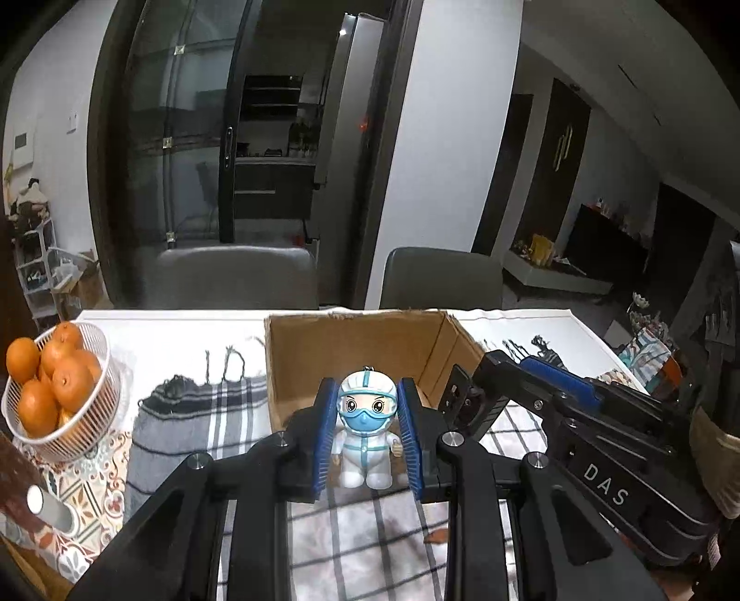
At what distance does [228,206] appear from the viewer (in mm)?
1211

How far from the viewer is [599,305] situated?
2.863 m

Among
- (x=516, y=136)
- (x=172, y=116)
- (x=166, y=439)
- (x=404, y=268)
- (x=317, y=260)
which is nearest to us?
(x=166, y=439)

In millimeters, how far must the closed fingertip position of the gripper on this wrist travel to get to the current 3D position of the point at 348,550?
241

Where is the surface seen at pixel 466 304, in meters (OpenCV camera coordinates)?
(0.264, -0.026, 0.722)

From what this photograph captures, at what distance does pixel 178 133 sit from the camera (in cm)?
92.3

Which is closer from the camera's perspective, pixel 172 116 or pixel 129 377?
pixel 129 377

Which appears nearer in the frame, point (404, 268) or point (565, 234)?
point (404, 268)

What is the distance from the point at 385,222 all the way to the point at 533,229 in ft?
6.642

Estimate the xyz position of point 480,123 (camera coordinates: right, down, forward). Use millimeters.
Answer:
(583, -981, 1131)

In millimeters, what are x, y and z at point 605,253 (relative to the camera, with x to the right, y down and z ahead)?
(2876, -738, 2462)

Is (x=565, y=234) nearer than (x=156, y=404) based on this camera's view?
No

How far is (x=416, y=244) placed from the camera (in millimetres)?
1486

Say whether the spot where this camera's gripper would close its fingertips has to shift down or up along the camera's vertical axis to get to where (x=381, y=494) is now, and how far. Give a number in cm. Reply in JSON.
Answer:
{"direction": "down", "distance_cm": 18.2}

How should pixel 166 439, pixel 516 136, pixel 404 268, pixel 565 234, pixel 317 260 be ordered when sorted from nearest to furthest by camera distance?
pixel 166 439 < pixel 404 268 < pixel 317 260 < pixel 516 136 < pixel 565 234

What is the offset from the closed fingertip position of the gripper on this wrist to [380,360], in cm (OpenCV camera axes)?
(1.9, 2.8, 25.4)

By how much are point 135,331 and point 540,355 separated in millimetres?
884

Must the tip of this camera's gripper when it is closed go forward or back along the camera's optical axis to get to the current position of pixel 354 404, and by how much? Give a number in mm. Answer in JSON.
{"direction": "back", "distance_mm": 21}

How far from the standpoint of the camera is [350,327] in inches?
13.17

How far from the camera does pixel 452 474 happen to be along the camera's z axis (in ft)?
0.223

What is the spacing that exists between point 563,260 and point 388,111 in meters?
2.474

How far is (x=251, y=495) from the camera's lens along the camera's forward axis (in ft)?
0.178

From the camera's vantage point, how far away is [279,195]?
2.916m

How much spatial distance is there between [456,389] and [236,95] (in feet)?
4.627

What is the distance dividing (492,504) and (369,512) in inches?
11.36

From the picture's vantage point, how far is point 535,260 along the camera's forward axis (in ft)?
7.726

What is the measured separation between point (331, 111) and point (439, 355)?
1384 millimetres
